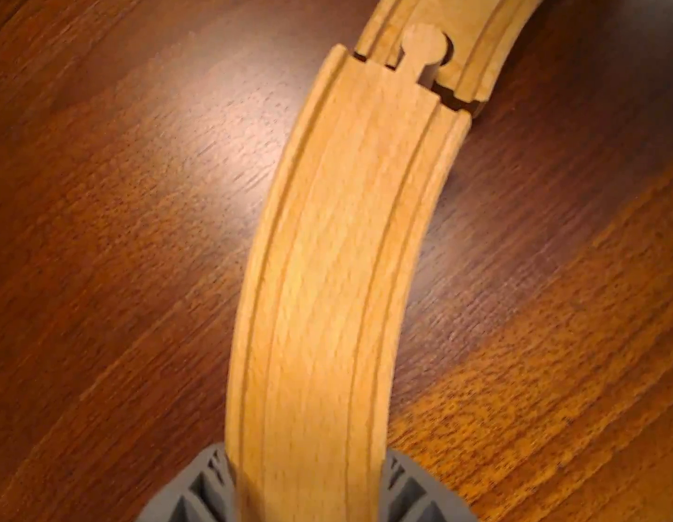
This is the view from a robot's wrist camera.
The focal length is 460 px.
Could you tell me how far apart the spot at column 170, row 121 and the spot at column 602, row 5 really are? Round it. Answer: Approx. 15 cm
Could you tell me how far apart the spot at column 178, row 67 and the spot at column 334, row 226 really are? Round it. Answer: Approx. 8 cm
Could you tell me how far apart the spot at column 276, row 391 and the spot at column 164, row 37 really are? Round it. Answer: Approx. 12 cm
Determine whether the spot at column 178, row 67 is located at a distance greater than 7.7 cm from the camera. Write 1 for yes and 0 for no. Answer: 1
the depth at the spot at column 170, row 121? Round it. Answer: Approx. 14 cm
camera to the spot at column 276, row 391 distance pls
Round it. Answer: Approx. 11 cm
